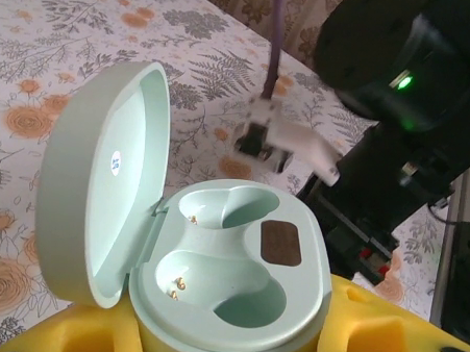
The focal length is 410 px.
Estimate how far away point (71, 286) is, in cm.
6.4
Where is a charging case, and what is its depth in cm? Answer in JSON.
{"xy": [221, 264], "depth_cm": 8.1}
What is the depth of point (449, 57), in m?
0.19
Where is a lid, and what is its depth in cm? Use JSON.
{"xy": [117, 206], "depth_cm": 9.2}
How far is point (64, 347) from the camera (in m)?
0.07
